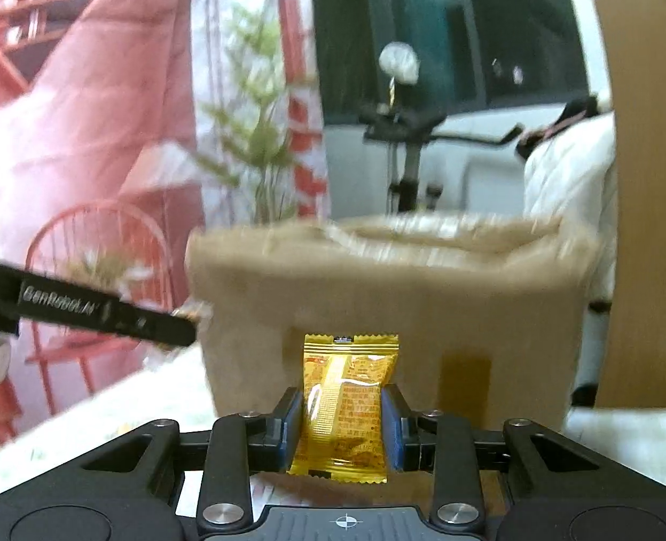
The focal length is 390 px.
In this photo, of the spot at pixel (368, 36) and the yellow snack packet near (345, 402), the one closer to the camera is the yellow snack packet near (345, 402).
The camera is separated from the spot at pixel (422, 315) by 23 centimeters.
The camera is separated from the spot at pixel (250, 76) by 108 centimeters.
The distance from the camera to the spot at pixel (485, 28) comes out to 139 centimeters.
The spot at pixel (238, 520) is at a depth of 5 centimeters.
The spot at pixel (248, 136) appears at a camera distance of 112 centimeters.
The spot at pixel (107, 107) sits 88 centimeters from the camera.
